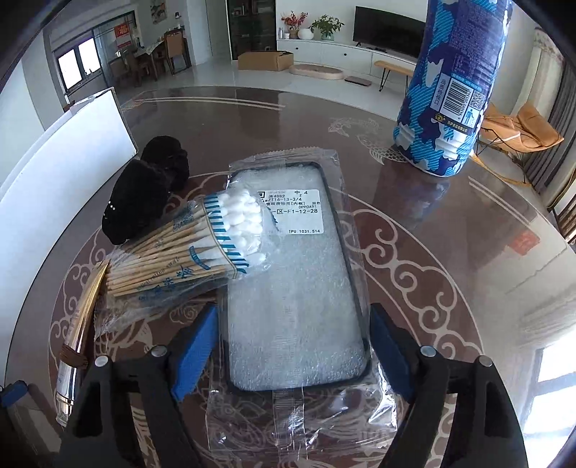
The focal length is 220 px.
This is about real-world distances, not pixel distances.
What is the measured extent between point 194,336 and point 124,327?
0.259 ft

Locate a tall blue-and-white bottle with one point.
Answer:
[453, 90]

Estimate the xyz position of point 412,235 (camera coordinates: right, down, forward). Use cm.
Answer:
(9.0, -0.9, 14.7)

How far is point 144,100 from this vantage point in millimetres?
358

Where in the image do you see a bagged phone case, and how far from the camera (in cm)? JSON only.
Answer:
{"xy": [291, 288], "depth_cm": 12.2}

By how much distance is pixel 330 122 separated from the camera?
0.233 metres

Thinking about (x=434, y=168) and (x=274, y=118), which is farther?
(x=274, y=118)

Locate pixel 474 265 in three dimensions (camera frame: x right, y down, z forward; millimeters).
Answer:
(147, 14, 133)

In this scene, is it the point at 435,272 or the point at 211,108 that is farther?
the point at 211,108

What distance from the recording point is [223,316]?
114 millimetres

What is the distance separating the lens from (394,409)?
3.47 inches

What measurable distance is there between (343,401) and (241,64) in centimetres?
314.2

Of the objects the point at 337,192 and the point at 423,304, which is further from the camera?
the point at 337,192

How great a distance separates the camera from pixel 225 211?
0.108 metres

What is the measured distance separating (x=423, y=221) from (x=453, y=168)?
3.12 inches

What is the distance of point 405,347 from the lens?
7.2 centimetres

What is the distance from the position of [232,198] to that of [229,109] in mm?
229

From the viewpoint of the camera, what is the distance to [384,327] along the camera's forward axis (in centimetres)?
8.8

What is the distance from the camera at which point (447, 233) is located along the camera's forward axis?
14.9 centimetres
